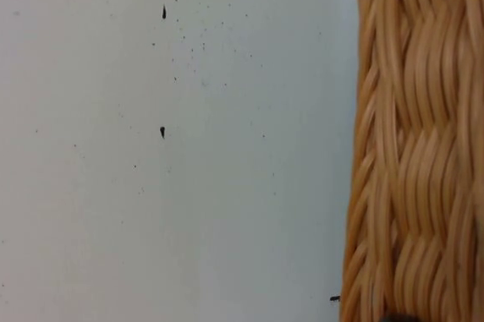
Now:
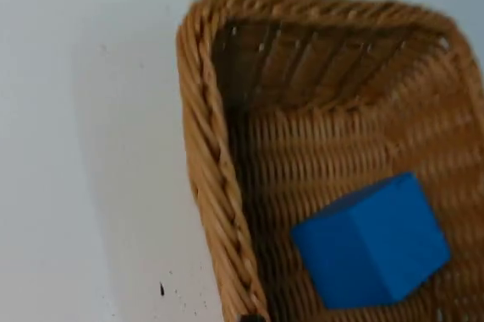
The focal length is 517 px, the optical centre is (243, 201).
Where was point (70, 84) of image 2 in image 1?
out of view
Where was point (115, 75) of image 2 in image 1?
out of view
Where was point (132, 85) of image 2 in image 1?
out of view
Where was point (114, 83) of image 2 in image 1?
out of view
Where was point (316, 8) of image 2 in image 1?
out of view
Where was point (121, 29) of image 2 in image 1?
out of view
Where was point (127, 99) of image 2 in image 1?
out of view
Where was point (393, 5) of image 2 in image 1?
out of view
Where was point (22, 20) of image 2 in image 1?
out of view
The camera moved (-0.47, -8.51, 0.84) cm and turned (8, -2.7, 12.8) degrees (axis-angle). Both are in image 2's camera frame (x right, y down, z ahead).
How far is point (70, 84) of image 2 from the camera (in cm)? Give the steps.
In image 1: out of view, so can't triangulate
Depth by eye ≈ 24.5 cm
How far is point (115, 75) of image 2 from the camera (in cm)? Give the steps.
In image 1: out of view, so can't triangulate
Depth by eye ≈ 25.8 cm
